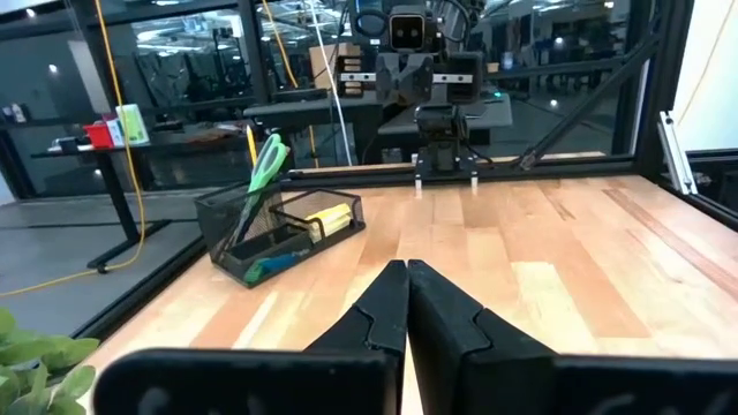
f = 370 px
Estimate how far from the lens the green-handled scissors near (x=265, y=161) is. 1.7 feet
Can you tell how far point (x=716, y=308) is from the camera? 1.1 feet
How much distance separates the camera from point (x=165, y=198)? 12.2 feet
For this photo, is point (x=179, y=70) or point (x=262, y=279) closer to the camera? Point (x=262, y=279)
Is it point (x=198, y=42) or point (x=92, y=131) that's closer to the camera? Point (x=92, y=131)
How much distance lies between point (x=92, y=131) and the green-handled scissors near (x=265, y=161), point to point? 7.5 feet
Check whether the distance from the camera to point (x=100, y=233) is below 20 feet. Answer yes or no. Yes
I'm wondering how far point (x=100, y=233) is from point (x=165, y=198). 2.5 feet
